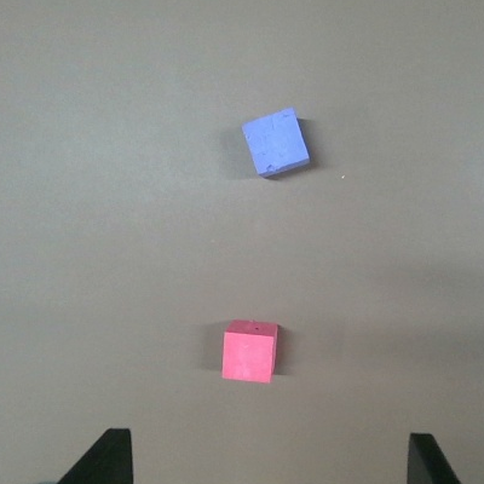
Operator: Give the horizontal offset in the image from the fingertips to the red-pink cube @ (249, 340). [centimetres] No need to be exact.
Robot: Left 5 cm.
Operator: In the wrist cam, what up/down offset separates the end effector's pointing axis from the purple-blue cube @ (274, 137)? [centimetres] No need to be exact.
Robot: Up 19 cm.
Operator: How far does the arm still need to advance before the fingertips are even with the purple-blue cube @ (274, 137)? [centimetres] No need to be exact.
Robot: About 38 cm.
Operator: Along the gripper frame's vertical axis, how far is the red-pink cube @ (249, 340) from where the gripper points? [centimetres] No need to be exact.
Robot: Down 4 cm.
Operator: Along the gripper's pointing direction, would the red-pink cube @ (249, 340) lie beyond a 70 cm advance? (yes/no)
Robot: No.
